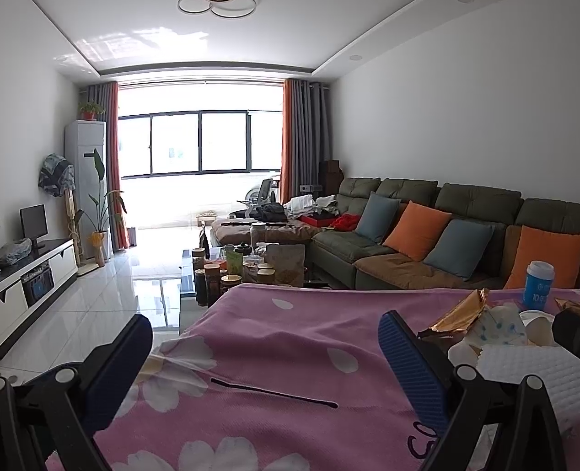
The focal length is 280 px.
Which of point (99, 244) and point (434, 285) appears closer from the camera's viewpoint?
point (434, 285)

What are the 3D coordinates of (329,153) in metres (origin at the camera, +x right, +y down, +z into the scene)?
(0.580, -1.173, 3.901)

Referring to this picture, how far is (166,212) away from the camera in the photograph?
403.1cm

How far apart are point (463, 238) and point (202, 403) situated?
167.8cm

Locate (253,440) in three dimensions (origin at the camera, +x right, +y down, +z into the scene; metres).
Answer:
(-0.024, 0.152, 0.167)

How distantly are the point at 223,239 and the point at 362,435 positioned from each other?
2202 mm

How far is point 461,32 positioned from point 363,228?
1962 mm

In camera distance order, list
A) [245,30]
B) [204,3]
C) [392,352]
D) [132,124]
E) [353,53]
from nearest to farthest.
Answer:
1. [392,352]
2. [204,3]
3. [245,30]
4. [353,53]
5. [132,124]

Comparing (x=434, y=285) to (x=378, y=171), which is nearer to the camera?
(x=434, y=285)

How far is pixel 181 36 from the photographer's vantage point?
2.153m

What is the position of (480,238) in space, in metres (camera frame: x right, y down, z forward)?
(1.105, 0.015, 1.347)

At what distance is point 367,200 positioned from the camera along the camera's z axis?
2689mm

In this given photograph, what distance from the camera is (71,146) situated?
2.402m

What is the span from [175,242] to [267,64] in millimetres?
2708

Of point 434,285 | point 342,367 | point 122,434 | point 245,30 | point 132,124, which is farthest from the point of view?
point 132,124

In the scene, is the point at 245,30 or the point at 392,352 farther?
the point at 245,30

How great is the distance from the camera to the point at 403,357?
8.8 centimetres

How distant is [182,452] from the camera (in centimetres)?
14.5

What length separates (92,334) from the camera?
4.506 feet

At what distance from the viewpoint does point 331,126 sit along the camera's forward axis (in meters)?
3.814

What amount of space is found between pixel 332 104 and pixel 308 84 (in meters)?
0.438

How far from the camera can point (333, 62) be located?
2.923 meters

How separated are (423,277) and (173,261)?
8.340 feet
